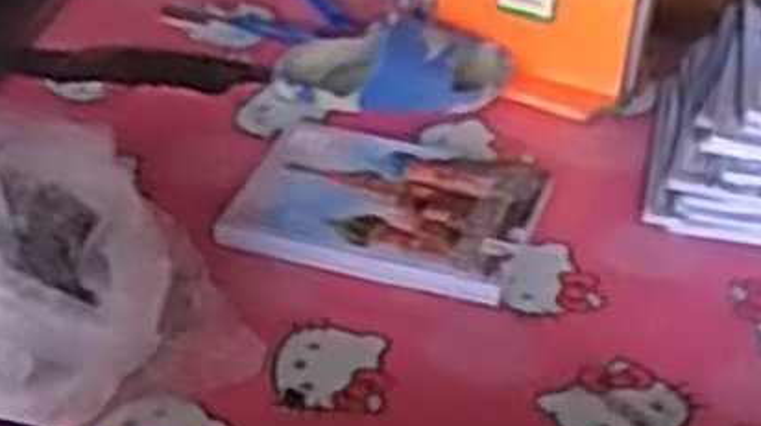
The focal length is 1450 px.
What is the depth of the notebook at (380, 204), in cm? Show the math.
Opposite edges: (246, 178), (529, 238)
Actual size ≈ 20.1 cm
Size in pixels = √((529 - 246)² + (238 - 178)²) = 289 px
Distance from the camera = focal length × actual size / size in pixels = 1450 × 20.1 / 289 = 100.8 cm
